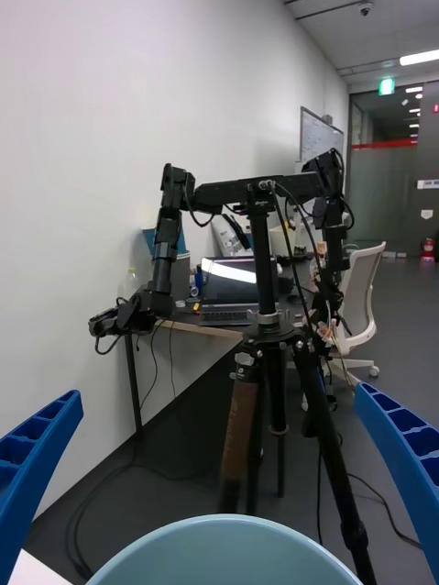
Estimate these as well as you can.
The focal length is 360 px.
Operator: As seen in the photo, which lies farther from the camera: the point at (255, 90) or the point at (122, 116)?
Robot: the point at (255, 90)
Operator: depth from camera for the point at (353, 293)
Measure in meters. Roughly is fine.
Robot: 2.1 metres
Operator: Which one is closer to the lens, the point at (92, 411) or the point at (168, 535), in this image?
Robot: the point at (168, 535)
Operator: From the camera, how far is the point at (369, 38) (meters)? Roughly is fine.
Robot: 4.1 metres
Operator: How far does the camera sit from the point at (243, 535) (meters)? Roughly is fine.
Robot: 0.2 metres
